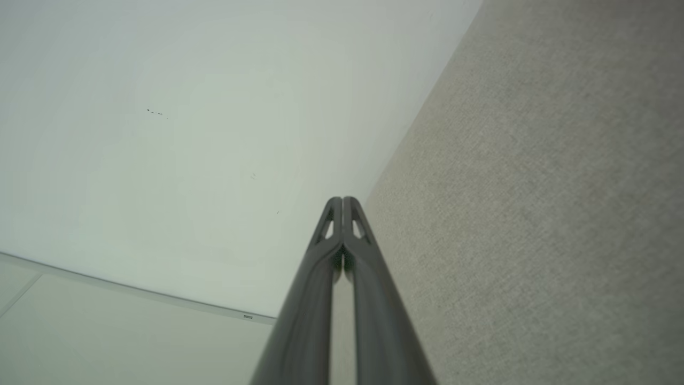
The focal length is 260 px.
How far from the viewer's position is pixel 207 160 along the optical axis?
26.68 inches

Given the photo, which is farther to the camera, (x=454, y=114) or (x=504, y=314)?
(x=454, y=114)

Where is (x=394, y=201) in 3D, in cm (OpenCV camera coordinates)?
(7.4, 1.8, 35.3)

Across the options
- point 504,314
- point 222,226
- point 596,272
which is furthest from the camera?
point 222,226

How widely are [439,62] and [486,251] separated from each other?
0.452 meters

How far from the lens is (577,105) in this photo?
0.155 meters

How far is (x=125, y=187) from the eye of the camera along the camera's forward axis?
29.30 inches

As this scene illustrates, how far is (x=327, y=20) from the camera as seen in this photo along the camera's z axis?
19.09 inches

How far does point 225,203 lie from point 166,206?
0.627 feet

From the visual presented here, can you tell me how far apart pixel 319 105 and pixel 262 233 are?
17.73 inches

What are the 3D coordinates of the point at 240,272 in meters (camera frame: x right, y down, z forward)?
(-0.361, 0.308, 0.936)

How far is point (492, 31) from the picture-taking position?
0.870 ft

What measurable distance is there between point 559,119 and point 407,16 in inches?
16.29

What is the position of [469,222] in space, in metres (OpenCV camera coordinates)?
(0.105, 0.028, 0.210)

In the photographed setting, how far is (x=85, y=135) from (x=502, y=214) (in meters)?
0.913

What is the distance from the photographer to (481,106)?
0.241 metres

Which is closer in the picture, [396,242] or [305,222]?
[396,242]

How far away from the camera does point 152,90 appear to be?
582mm

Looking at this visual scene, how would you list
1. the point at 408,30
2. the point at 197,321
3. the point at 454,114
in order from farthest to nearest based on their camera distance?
1. the point at 197,321
2. the point at 408,30
3. the point at 454,114

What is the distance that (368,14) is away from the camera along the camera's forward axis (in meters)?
0.476

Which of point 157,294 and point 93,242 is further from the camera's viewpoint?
point 157,294

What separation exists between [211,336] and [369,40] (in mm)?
1167

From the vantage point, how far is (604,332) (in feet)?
0.373
